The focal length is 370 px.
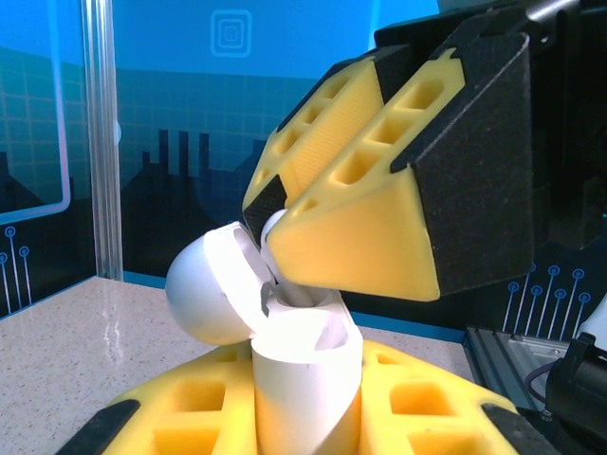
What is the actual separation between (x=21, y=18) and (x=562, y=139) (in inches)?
29.31

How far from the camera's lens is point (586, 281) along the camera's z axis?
598 mm

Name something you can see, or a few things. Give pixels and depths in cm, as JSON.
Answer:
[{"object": "lid", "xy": [211, 296], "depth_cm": 6.2}, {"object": "white charging case", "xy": [308, 365], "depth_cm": 6.1}]

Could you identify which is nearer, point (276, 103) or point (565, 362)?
point (565, 362)

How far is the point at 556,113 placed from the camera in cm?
9.2

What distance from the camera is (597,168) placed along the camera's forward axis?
0.311 feet

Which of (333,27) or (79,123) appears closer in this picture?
(333,27)

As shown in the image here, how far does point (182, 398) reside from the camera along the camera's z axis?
67mm

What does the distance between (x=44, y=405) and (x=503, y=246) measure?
49.9 cm

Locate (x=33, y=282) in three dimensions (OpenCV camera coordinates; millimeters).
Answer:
(-470, 96, 636)

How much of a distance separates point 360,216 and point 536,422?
1.600 feet

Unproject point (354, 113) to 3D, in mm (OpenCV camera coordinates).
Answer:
(16, -35, 115)

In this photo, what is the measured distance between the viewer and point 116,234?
2.521 ft

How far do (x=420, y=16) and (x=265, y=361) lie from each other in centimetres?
64.7

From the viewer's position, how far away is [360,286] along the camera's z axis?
8.9 centimetres

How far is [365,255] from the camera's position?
8.3 centimetres

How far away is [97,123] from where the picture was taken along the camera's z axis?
2.309 feet

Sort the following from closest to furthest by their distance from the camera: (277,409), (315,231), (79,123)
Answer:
(277,409) → (315,231) → (79,123)
